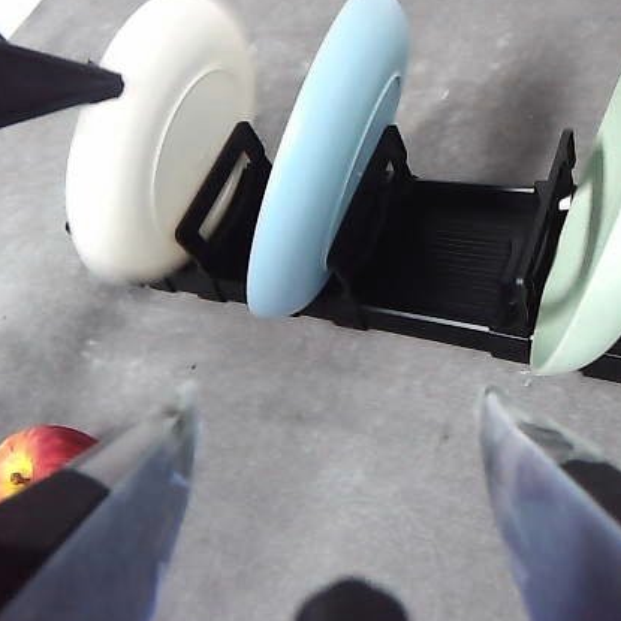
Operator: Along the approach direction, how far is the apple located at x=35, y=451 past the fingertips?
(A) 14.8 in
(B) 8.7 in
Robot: (B)
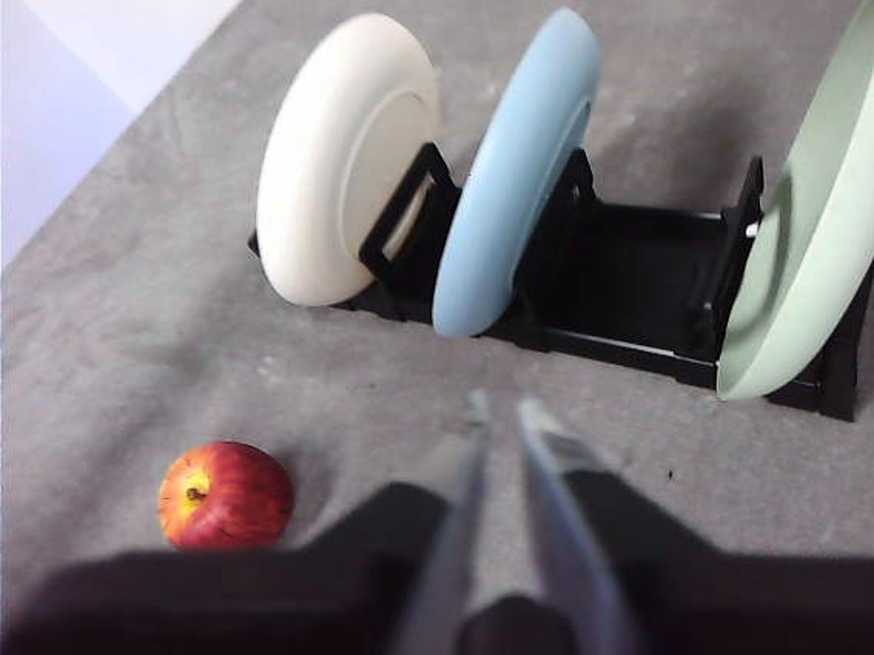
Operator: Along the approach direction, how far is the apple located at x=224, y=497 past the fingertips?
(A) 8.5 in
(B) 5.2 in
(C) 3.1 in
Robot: (A)
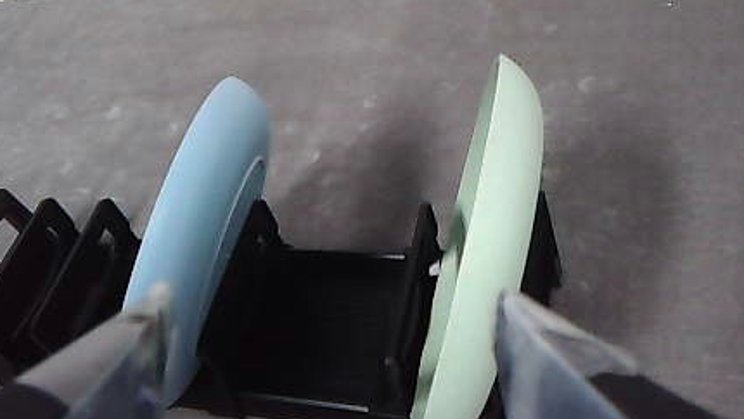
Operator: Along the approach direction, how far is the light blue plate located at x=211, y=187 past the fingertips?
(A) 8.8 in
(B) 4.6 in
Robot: (A)
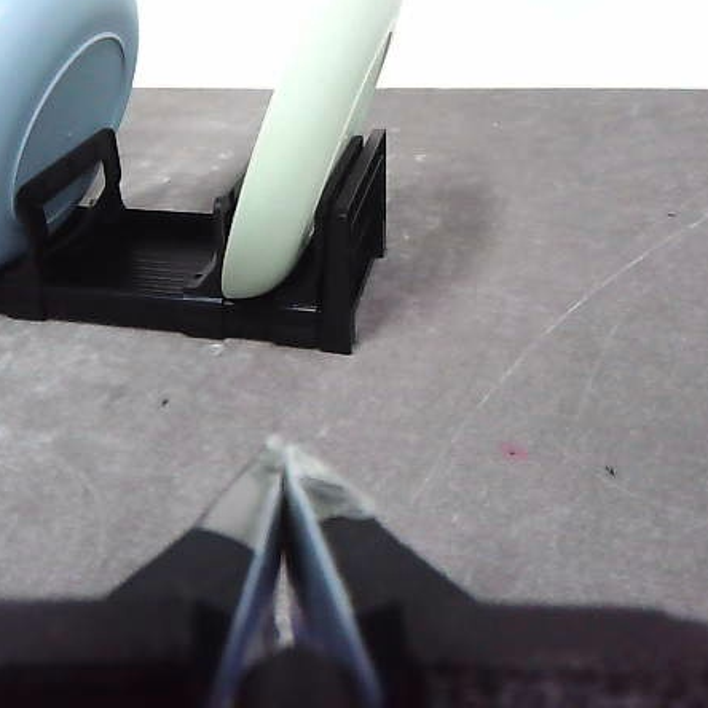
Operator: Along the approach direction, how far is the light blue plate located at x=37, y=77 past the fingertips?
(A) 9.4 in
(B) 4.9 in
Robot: (A)
